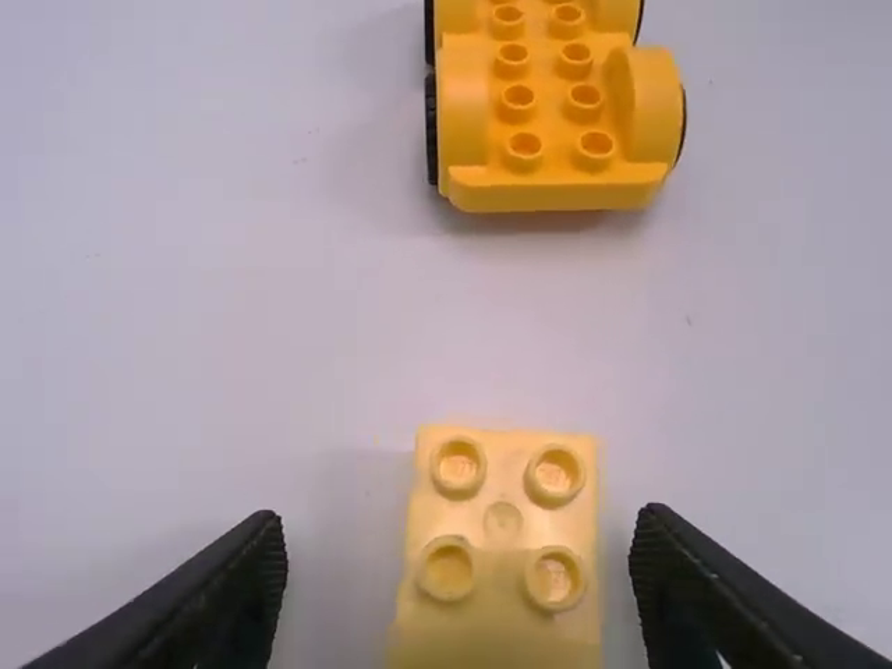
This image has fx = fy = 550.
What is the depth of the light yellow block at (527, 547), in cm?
8.4
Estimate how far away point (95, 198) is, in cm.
14.3
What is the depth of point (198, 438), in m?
0.115
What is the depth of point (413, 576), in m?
0.081
